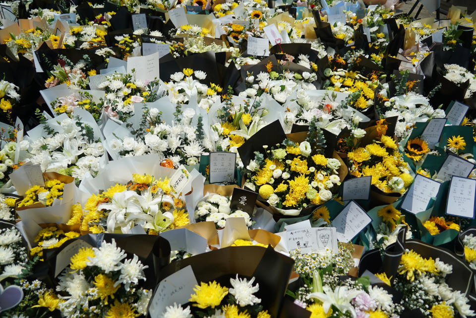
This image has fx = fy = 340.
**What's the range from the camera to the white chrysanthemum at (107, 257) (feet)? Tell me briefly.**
2.7 ft or so.

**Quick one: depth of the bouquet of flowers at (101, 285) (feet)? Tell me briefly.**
I'd estimate 2.7 ft.

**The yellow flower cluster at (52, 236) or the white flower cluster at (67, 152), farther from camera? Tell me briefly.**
The white flower cluster is further away.

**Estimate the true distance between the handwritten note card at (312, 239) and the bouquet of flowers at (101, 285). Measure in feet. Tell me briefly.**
2.1 ft or so.

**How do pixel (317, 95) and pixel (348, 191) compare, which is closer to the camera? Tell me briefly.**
Pixel (348, 191) is the nearer one.

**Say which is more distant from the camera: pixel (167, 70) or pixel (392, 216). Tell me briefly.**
Pixel (167, 70) is the more distant one.

